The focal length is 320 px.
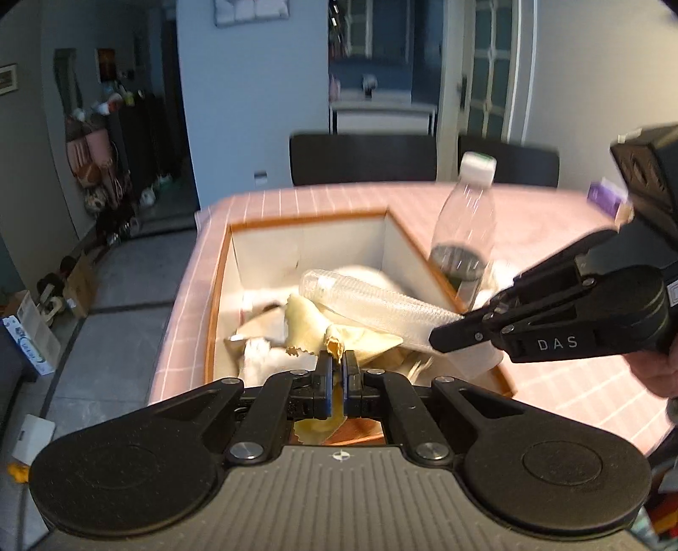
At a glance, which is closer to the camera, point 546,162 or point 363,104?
point 546,162

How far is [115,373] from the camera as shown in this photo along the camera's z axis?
3.604ft

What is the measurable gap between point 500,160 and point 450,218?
791mm

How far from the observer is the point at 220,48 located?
137.1 centimetres

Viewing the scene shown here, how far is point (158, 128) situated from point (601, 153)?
146.61 inches

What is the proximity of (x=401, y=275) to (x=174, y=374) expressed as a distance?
279 millimetres

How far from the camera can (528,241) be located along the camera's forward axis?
58.4 cm

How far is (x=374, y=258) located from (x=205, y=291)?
0.243 meters

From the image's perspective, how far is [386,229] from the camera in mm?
396

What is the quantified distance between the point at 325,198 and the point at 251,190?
149.5 cm

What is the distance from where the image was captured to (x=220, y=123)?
1.676 m

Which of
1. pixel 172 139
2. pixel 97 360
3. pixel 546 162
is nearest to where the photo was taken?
pixel 546 162

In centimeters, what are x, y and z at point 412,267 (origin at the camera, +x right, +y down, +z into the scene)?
(6.9, -1.8, 32.3)

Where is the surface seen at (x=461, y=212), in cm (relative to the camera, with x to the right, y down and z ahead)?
(9.7, -6.1, 25.1)

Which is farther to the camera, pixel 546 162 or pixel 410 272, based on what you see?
pixel 546 162

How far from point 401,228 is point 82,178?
2.715m

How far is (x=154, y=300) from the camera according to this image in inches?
58.18

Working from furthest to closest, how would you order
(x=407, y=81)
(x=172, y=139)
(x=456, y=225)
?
1. (x=172, y=139)
2. (x=407, y=81)
3. (x=456, y=225)

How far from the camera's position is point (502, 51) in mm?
1265

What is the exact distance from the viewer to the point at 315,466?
5.7cm

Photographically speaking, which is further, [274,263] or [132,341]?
[132,341]

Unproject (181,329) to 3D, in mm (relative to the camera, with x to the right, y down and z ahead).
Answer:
(-206, 56, 359)

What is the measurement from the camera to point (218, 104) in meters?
1.595
